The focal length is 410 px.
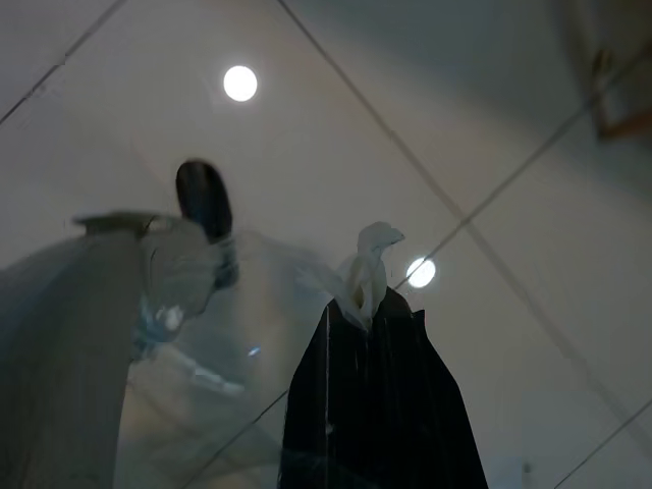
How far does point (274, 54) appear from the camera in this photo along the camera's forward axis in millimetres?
598

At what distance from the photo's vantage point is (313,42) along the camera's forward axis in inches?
23.88

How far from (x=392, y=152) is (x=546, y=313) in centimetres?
43.9

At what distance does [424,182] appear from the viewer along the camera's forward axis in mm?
666

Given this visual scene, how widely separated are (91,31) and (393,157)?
46.7 centimetres

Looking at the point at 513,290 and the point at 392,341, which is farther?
the point at 513,290

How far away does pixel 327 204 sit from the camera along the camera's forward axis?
0.635 m

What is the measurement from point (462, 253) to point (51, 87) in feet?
2.202

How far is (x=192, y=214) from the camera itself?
61.5 centimetres

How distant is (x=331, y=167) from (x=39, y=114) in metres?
0.417

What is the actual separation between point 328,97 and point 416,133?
0.152 meters

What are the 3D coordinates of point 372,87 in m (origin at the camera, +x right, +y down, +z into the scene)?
(0.069, -0.229, 0.633)

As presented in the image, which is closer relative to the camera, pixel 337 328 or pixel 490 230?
pixel 337 328

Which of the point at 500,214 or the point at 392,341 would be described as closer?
the point at 392,341

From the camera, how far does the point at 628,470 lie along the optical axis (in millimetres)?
897

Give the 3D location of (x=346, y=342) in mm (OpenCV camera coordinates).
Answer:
(4, 21, 82)

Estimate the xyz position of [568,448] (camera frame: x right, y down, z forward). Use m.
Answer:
(0.504, 0.445, 0.857)

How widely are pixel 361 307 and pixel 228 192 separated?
0.552 metres

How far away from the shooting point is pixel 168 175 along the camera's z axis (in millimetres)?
604

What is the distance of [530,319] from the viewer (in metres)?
0.771

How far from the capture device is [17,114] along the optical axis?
0.565 metres
